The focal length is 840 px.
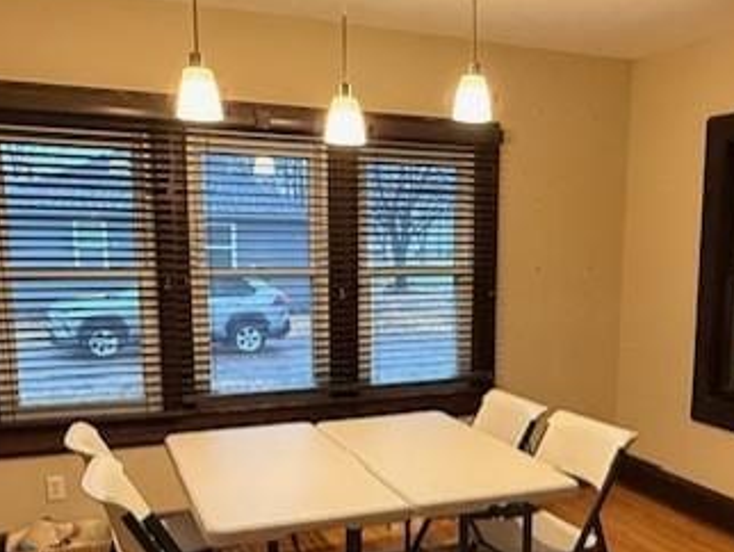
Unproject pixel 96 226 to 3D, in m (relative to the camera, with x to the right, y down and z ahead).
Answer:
(-1.11, -0.19, 3.74)

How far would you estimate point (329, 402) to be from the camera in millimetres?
4086

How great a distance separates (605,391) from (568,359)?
0.34 m

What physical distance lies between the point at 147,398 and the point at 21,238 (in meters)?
0.83

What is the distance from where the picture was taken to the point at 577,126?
179 inches

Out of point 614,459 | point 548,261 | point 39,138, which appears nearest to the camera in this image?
point 614,459

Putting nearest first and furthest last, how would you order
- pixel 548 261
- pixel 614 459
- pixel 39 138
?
pixel 614 459
pixel 39 138
pixel 548 261

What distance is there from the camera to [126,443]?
3807 millimetres

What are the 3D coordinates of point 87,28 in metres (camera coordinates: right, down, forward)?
(-1.11, -0.98, 3.72)

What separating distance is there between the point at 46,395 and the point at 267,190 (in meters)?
1.31

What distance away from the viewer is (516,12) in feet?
12.5

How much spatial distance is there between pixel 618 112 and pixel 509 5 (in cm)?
124

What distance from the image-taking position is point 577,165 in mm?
4558

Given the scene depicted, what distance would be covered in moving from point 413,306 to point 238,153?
1112 millimetres

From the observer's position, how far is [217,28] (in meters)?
3.89

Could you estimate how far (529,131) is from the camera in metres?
4.45

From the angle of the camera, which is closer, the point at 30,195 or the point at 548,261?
the point at 30,195

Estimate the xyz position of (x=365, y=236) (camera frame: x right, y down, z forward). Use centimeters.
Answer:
(1, -18, 417)

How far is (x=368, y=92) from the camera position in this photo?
13.6ft

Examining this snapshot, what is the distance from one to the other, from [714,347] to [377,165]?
75.0 inches

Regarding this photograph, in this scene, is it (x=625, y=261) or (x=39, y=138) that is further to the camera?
(x=625, y=261)

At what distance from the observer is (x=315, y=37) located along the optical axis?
403 cm

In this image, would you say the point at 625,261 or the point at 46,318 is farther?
the point at 625,261
